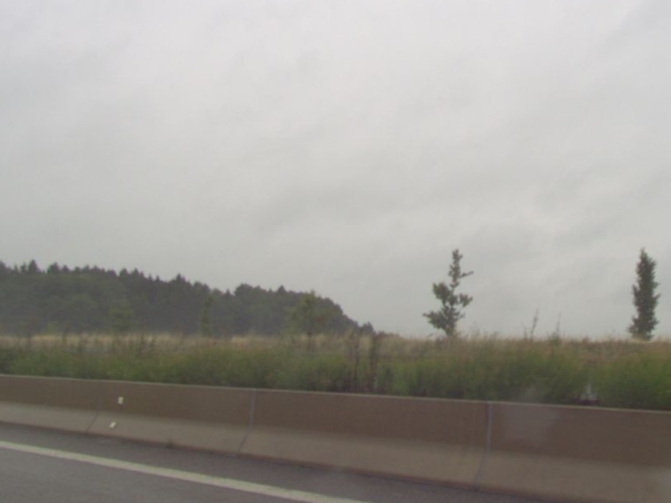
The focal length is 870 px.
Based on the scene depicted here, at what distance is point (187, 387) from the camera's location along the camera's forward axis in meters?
11.8

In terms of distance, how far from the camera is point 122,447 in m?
11.8

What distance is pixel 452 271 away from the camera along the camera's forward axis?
135 feet

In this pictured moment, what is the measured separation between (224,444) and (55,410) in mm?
4278

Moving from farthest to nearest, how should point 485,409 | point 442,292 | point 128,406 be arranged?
point 442,292, point 128,406, point 485,409

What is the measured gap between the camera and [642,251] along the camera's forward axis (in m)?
34.4

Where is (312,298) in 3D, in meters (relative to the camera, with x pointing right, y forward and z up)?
(-1.19, 48.13, -2.57)

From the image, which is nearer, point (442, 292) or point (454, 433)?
point (454, 433)

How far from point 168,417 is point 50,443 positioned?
6.60 feet

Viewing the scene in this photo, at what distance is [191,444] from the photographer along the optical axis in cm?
1097

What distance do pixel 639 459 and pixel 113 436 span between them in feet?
25.6

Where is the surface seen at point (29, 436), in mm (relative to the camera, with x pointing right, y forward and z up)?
(-4641, 13551, -2767)

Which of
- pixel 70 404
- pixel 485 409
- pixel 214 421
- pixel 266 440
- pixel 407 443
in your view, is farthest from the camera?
pixel 70 404

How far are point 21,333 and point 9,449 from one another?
23.8 ft

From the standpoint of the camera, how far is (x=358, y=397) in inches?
393

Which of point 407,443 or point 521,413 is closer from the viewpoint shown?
point 521,413

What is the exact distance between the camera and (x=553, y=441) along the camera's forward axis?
7307mm

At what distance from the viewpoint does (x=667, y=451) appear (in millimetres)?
6608

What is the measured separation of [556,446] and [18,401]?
10163 mm

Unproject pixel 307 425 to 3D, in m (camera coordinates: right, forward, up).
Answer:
(-0.30, 9.66, -1.89)

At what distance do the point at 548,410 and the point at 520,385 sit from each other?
1.88ft

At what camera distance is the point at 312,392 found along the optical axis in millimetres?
10239

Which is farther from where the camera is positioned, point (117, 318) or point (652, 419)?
point (117, 318)
